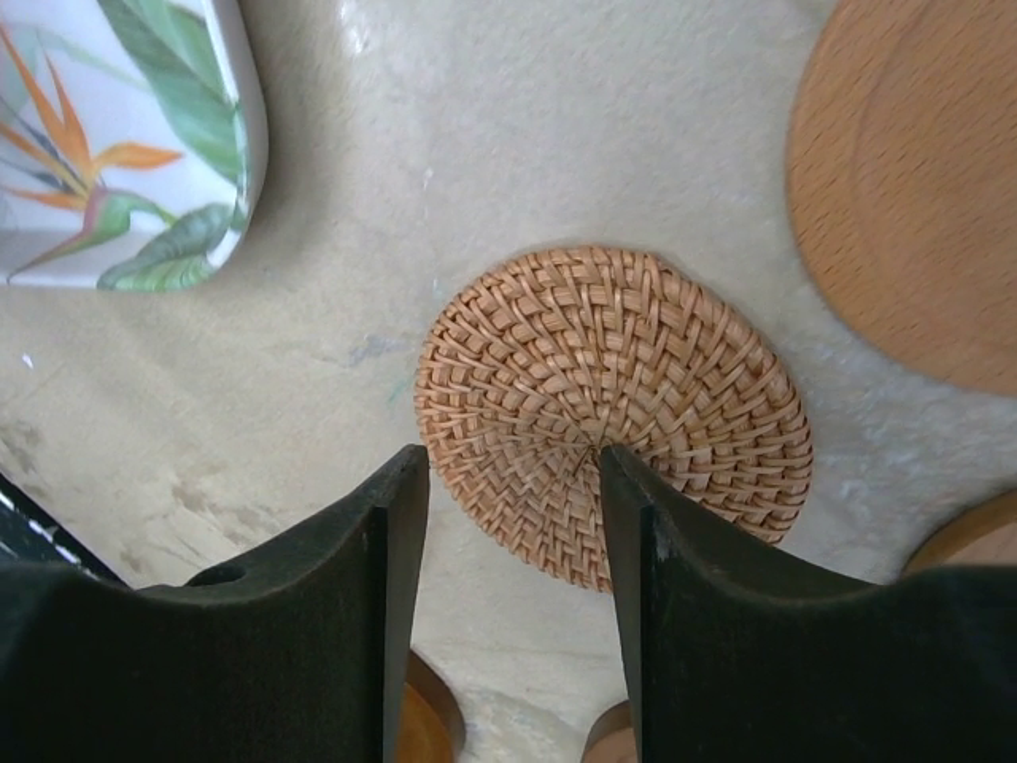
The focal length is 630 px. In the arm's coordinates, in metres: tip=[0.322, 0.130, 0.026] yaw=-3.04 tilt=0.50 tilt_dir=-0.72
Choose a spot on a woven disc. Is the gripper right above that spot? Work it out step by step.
Woven disc: at (569, 353)
Where the gripper would land: (527, 435)
Gap right in the picture: about 0.009 m
Gap up in the picture: about 0.024 m
Picture right, in the arm's axes = (cos(yaw), sin(yaw)) = (cos(-3.04), sin(-3.04)) = (-0.995, -0.101)
Picture up, in the arm's axes = (-sin(yaw), cos(yaw)) = (0.101, -0.995)
Move = gap right * picture right + gap up * picture up = 0.009 * (-0.995, -0.101) + 0.024 * (0.101, -0.995) = (-0.007, -0.025) m
Target = tip + move = (0.322, 0.130) + (-0.007, -0.025) = (0.315, 0.105) m
Length of the move = sqrt((-0.007)^2 + (-0.025)^2) = 0.026 m
Lined up (within 0.02 m)? 0.026 >= 0.02, so no
